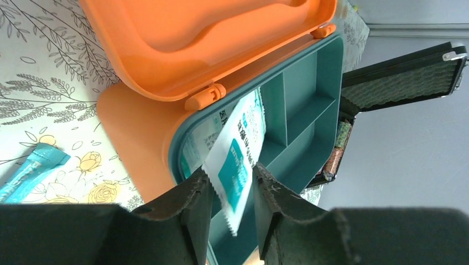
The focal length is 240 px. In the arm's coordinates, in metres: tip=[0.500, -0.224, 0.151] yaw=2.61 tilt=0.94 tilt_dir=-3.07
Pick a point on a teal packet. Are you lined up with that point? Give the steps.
Teal packet: pixel (46, 158)
Going straight down, the gripper lands at: (232, 164)
Offset right in the picture ≈ -0.073 m
Offset up in the picture ≈ -0.015 m (measured parallel to the ground, though from here the point appears above the landing spot)
Picture right, in the arm's axes = (cos(yaw), sin(yaw)) = (cos(2.61), sin(2.61)) = (-0.862, 0.507)
Picture up, in the arm's axes = (-sin(yaw), cos(yaw)) = (-0.507, -0.862)
Move = offset right × picture right + offset up × picture up = -0.073 × (-0.862, 0.507) + (-0.015) × (-0.507, -0.862) = (0.071, -0.024) m
New position = tip + move = (0.500, -0.224) + (0.071, -0.024) = (0.571, -0.248) m
Length of the move = √(0.071² + (-0.024)²) = 0.075 m
Lined up (within 0.02 m)? 0.075 ≥ 0.02, so no
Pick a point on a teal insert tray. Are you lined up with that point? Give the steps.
Teal insert tray: pixel (300, 84)
Going straight down, the gripper lands at: (232, 164)
Offset right in the picture ≈ 0.138 m
Offset up in the picture ≈ 0.028 m
Picture right, in the arm's axes = (cos(yaw), sin(yaw)) = (cos(2.61), sin(2.61)) = (-0.862, 0.507)
Picture up, in the arm's axes = (-sin(yaw), cos(yaw)) = (-0.507, -0.862)
Move = offset right × picture right + offset up × picture up = 0.138 × (-0.862, 0.507) + 0.028 × (-0.507, -0.862) = (-0.133, 0.046) m
New position = tip + move = (0.500, -0.224) + (-0.133, 0.046) = (0.367, -0.178) m
Length of the move = √((-0.133)² + 0.046²) = 0.141 m
Lined up (within 0.02 m)? 0.141 ≥ 0.02, so no
